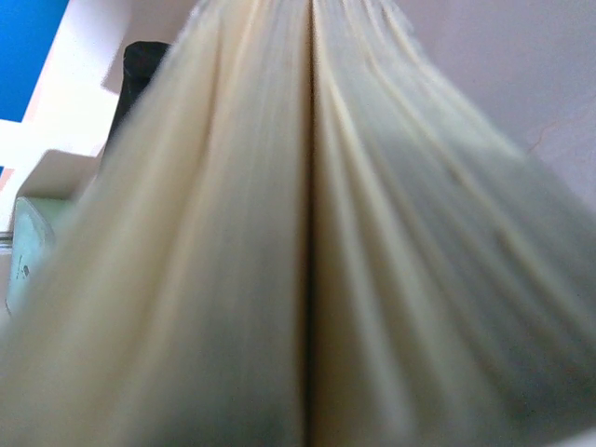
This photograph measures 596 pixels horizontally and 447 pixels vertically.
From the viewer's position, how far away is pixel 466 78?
26.8 centimetres

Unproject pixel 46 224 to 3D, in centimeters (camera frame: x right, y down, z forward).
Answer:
(-43.9, 0.2, 63.6)

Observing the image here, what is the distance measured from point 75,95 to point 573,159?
2.106 ft

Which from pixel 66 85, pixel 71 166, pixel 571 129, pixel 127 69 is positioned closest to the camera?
pixel 571 129

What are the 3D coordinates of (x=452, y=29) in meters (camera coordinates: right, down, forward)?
(0.118, -0.147, 0.275)

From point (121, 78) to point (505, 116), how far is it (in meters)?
0.548

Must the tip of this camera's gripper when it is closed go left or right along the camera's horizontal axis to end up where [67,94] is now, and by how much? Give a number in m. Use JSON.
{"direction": "left", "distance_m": 0.356}

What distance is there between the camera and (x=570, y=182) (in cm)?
22.8

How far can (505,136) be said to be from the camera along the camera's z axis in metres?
0.251

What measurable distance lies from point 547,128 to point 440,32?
11.0cm

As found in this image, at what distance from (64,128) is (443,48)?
2.006ft

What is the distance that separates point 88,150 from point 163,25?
0.988ft

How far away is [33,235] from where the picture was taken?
0.662 metres

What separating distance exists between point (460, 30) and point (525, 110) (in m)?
0.080

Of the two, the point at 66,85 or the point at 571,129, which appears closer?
the point at 571,129

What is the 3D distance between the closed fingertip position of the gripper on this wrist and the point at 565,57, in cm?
25.8

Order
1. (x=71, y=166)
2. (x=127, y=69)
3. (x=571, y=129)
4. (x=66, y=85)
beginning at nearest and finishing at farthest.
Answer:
(x=571, y=129)
(x=127, y=69)
(x=66, y=85)
(x=71, y=166)

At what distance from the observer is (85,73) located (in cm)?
54.0

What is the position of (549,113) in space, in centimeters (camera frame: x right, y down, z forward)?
(16.4, -7.2, 23.5)

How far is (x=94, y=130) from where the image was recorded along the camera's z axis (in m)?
0.647

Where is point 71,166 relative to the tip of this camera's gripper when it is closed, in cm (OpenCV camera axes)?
(-44.0, -14.5, 61.3)

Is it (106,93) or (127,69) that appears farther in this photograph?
(106,93)

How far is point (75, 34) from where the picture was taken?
0.484 meters

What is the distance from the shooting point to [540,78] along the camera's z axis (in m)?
0.238

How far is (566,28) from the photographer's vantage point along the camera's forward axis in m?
0.230

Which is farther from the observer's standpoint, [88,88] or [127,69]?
[88,88]
